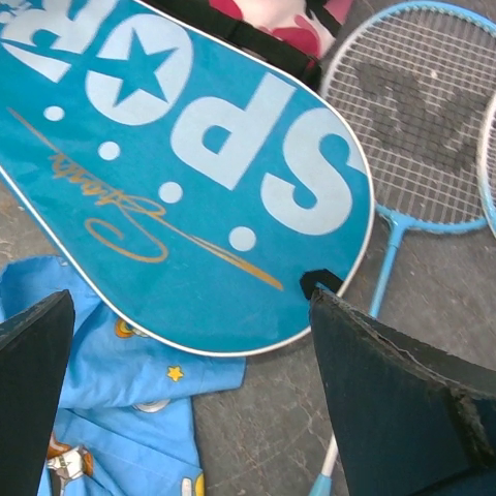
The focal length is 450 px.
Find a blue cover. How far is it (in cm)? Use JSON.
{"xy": [178, 162], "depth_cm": 37.9}
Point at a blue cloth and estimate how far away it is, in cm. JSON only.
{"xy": [132, 379], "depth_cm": 32.0}
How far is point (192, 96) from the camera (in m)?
0.385
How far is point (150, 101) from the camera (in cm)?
39.2
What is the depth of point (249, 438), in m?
0.337
